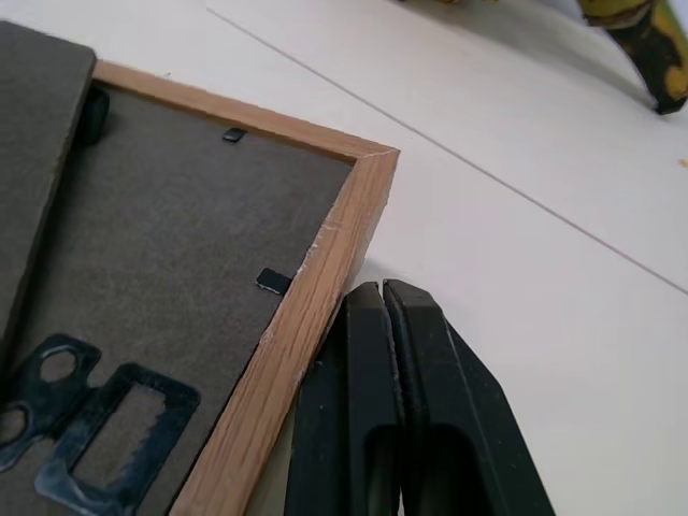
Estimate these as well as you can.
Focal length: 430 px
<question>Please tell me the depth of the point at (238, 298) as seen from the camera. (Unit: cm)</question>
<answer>9.0 cm.</answer>
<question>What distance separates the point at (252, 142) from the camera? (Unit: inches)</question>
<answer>Estimated at 4.7 in.</answer>
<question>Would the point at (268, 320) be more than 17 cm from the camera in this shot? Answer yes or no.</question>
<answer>no</answer>
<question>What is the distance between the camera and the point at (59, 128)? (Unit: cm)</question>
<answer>Around 10.2 cm.</answer>
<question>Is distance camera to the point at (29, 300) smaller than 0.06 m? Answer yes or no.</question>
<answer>no</answer>
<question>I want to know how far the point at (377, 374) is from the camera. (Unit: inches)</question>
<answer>It's roughly 2.5 in from the lens.</answer>
